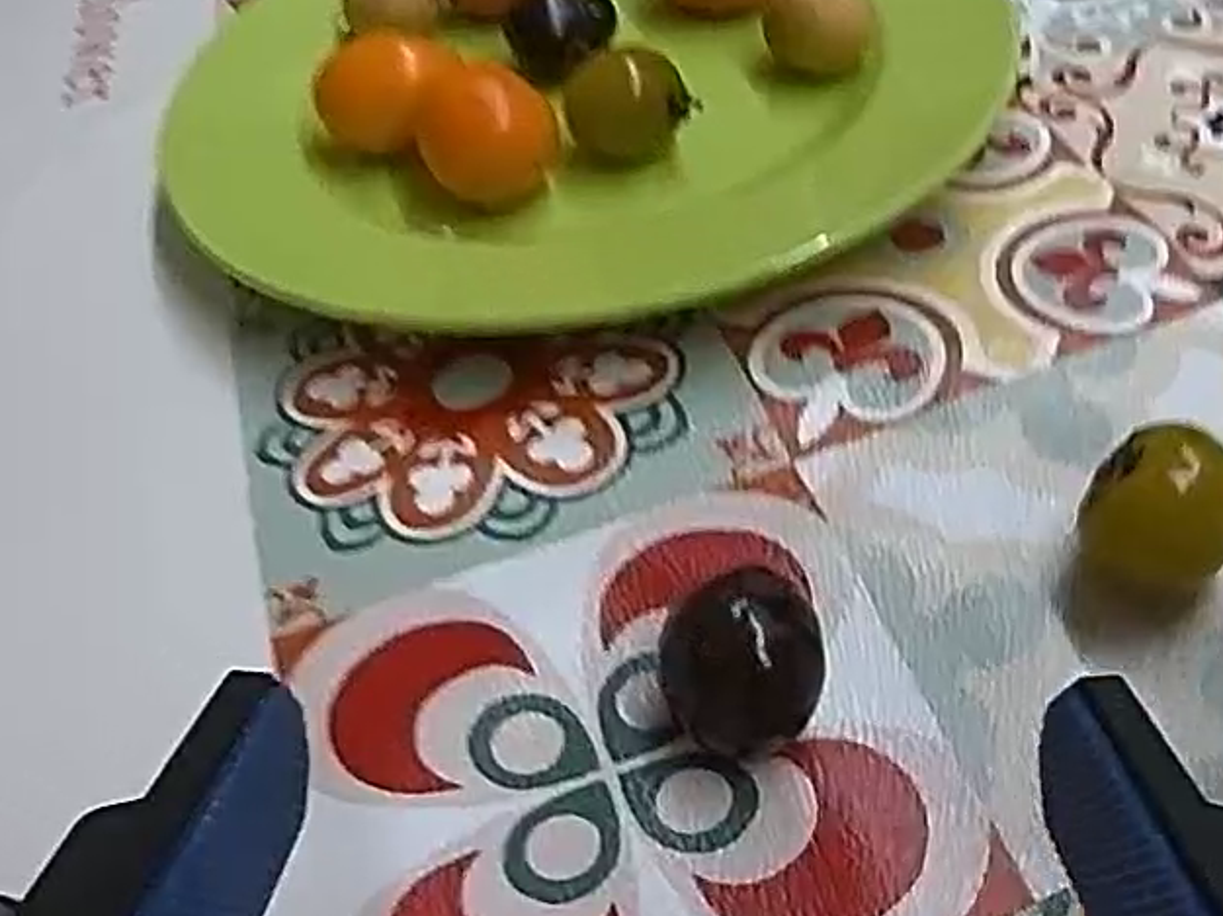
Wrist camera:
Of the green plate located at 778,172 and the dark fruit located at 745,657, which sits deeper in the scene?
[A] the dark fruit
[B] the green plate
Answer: B
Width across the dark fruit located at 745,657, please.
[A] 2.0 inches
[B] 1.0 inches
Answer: B
